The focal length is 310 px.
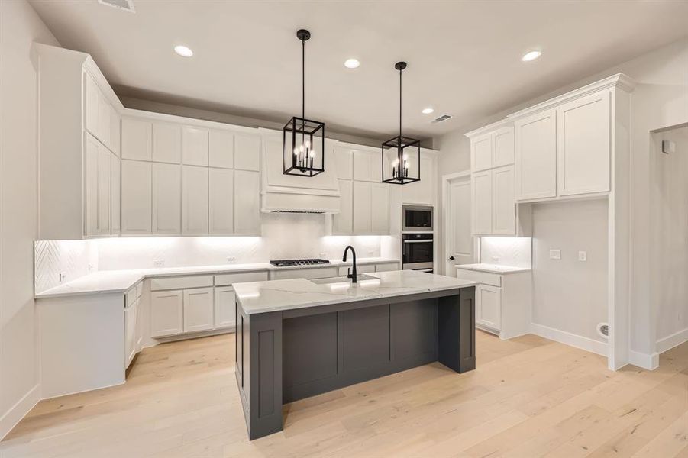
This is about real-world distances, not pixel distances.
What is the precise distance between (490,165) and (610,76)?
5.22ft

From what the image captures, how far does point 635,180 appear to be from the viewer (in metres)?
3.24

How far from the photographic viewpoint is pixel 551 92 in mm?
3980

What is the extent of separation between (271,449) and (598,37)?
4411 mm

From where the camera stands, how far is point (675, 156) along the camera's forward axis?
3.61m

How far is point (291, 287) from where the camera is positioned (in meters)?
2.76

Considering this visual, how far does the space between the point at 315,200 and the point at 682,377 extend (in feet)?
15.0

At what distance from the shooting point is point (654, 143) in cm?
326

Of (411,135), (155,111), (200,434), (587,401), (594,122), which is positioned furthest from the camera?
(411,135)

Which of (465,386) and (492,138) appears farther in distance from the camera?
(492,138)

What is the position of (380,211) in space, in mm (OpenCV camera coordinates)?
(667, -313, 5570)

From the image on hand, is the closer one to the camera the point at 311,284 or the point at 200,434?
the point at 200,434

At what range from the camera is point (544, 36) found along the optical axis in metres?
2.82

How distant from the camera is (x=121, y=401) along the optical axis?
2607 mm

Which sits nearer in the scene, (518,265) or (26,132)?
(26,132)

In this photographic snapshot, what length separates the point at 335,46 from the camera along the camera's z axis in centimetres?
298

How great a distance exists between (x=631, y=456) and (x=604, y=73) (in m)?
3.75

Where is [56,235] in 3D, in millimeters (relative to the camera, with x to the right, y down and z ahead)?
(-2488, 56, 2652)

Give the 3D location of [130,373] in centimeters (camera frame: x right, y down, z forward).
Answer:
(-218, 148, 312)

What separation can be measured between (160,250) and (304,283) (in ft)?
8.47

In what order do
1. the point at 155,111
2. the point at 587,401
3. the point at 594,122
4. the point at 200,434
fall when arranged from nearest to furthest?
the point at 200,434 → the point at 587,401 → the point at 594,122 → the point at 155,111

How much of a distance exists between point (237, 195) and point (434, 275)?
2.94 meters

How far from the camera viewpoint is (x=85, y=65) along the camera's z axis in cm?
273
